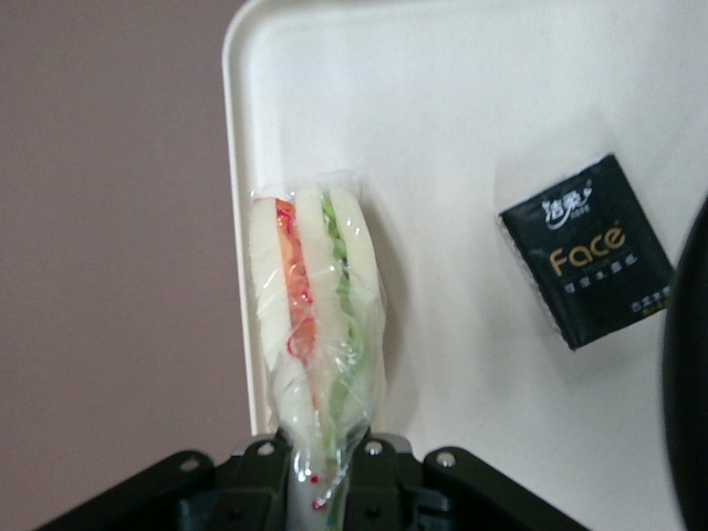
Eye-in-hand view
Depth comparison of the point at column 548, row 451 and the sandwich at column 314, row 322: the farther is the point at column 548, row 451.
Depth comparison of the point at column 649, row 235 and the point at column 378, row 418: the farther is the point at column 649, row 235.
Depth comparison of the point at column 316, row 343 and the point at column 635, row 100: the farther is the point at column 635, row 100.
